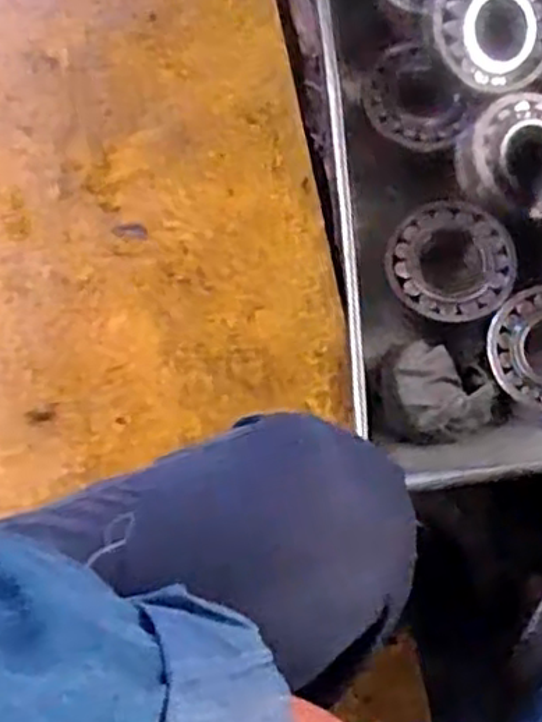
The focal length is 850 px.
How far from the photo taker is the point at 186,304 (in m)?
0.941

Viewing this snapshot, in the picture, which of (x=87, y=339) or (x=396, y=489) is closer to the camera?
(x=396, y=489)

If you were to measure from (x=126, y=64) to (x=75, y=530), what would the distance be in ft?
2.724

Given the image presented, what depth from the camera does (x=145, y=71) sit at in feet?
3.548

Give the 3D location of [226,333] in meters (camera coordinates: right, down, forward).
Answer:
(-0.044, -0.031, 0.928)

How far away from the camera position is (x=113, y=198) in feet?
3.341

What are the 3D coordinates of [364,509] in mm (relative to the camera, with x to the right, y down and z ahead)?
(43, 65, 379)

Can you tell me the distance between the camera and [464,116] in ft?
2.446

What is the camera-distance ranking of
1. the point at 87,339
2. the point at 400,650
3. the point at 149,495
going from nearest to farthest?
the point at 149,495
the point at 400,650
the point at 87,339

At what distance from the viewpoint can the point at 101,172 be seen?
103.7 centimetres

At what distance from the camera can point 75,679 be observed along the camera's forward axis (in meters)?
0.263

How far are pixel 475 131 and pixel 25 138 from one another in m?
0.600

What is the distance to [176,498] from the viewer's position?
1.295 ft

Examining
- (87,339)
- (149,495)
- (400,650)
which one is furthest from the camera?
(87,339)

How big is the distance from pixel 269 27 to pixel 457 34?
15.67 inches

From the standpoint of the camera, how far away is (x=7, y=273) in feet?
3.302

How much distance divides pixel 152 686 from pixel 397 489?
15.9 cm

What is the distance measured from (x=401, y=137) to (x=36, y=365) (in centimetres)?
46.2

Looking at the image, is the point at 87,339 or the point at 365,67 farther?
the point at 87,339

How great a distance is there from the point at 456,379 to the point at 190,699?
439 millimetres

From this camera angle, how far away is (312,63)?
3.381 feet

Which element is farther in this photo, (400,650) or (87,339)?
(87,339)

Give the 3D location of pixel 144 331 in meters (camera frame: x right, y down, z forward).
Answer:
(-0.131, -0.034, 0.946)
